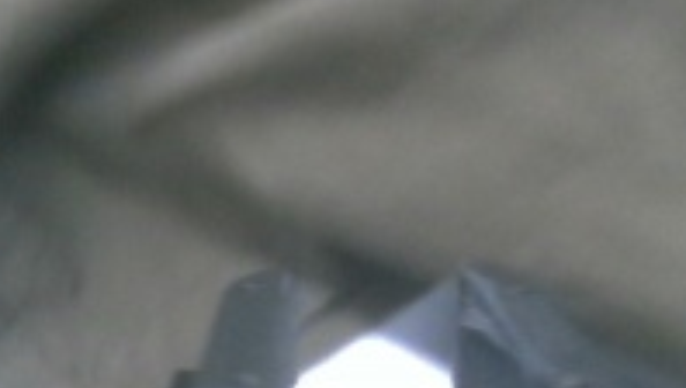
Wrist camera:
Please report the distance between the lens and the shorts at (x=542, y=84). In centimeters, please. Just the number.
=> 15.2
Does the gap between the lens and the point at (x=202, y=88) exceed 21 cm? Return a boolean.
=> False
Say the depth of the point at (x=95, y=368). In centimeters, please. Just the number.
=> 13.7
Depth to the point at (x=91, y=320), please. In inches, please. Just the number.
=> 5.7
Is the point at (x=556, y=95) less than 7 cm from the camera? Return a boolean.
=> False
